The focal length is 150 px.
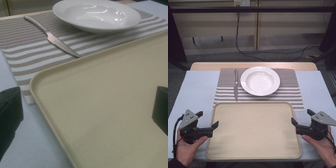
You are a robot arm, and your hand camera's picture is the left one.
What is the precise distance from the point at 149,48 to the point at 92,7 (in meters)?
0.208

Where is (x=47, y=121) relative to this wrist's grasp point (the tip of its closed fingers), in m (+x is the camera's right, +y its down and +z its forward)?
(-0.041, 0.033, 0.047)

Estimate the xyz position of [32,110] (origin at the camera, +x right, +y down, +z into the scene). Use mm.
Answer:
(-64, 34, 184)

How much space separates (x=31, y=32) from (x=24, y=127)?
0.785 feet

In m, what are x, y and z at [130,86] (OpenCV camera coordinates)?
(0.069, 0.004, 0.233)

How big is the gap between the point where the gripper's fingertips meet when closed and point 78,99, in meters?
0.090

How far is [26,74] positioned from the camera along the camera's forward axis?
0.230 metres

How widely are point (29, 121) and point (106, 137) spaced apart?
0.090m

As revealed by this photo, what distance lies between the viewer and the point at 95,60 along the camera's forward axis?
0.266 m

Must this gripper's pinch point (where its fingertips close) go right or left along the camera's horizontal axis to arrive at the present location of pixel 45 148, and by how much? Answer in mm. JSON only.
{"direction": "left", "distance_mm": 41}

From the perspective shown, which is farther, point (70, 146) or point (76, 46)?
point (76, 46)

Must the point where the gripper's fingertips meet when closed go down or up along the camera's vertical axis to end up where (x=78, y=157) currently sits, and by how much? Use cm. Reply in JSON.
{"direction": "down", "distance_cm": 6.7}

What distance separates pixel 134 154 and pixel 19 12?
145.7 cm

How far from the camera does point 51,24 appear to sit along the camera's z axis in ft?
1.211

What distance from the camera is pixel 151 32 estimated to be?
0.384 metres

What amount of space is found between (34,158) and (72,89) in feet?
0.328

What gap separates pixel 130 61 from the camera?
0.920 ft

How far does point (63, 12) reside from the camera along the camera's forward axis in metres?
0.370

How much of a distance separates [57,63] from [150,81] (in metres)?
0.151

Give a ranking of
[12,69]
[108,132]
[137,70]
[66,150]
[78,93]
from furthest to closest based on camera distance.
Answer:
[137,70] > [12,69] > [78,93] > [108,132] > [66,150]

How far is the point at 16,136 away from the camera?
0.522ft

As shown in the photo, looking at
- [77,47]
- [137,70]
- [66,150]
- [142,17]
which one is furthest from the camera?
[142,17]

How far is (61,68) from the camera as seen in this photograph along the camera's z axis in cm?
23.4

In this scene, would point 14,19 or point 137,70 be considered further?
point 14,19

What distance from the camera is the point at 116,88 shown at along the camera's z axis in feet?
0.741

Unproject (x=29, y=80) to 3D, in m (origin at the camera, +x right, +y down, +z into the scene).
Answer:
(-0.082, -0.005, 0.220)
